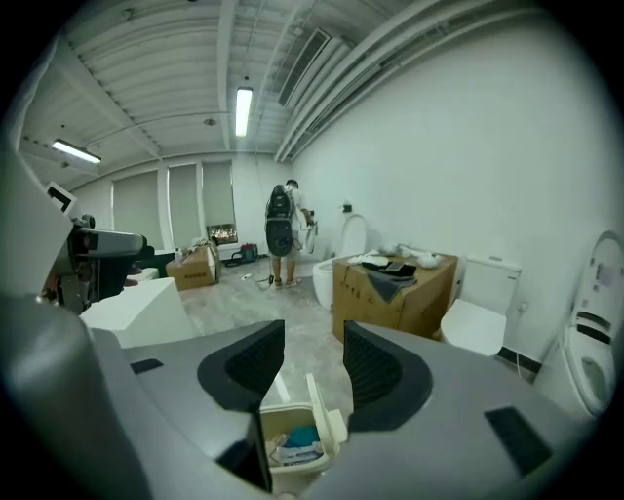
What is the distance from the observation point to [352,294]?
0.802 meters

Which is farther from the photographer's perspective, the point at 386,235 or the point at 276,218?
the point at 276,218

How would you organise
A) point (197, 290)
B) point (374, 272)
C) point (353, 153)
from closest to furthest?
point (374, 272), point (353, 153), point (197, 290)

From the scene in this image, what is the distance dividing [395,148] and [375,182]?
1.295 ft

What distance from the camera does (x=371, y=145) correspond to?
4.477 feet

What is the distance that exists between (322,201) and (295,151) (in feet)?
5.397

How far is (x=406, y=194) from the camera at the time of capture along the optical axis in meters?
1.164

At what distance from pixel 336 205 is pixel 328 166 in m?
0.678

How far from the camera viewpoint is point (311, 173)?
2640mm

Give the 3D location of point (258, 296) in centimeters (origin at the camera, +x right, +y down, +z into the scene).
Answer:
(-68.4, 58.6, 175.2)

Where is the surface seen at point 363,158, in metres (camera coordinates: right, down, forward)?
(0.586, -1.068, 1.517)

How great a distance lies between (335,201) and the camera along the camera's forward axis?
2131 millimetres

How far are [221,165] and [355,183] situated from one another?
10.265 feet

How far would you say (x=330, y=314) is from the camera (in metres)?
1.360

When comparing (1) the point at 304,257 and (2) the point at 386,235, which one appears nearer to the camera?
(2) the point at 386,235

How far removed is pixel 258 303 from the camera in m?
1.601

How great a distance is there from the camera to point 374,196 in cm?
148.9
